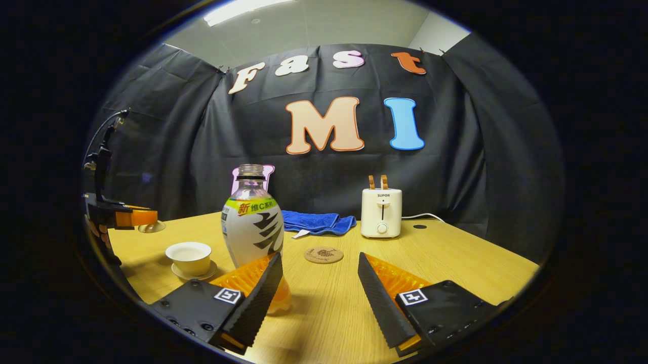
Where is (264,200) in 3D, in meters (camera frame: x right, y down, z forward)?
(-0.055, 0.016, 0.140)

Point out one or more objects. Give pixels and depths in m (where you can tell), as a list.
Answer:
- capless water bottle [252,227]
- round brown coaster [323,254]: 0.382 m
- wooden table [455,258]
- folded blue towel [316,222]: 0.621 m
- lid [151,227]
- white toaster [381,212]: 0.456 m

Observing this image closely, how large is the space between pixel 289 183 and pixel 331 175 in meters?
0.221

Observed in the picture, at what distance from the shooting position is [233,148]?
0.875 m

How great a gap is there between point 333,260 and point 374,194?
0.244 m

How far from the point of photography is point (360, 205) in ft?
2.373

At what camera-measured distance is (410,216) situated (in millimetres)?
665

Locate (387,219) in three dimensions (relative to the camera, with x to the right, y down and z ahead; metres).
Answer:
(0.185, 0.115, 0.451)

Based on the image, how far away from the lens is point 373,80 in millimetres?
677

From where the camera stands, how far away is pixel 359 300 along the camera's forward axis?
192 mm

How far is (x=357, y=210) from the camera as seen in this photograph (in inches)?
28.72

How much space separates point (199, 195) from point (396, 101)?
1.370 metres

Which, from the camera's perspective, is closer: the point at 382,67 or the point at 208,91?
the point at 382,67

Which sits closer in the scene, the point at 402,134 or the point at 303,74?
the point at 402,134

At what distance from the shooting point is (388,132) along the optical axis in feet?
2.202

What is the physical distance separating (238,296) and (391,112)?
845 mm

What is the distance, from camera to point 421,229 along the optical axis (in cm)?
51.8

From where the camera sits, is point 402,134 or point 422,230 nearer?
point 422,230
